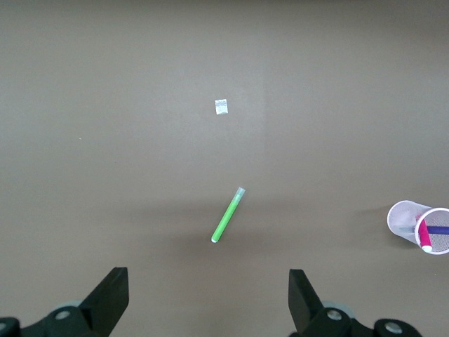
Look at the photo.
**How far forward is the green pen at <220, 228>, measured from the fingertips along where the gripper points?**
about 41.0cm

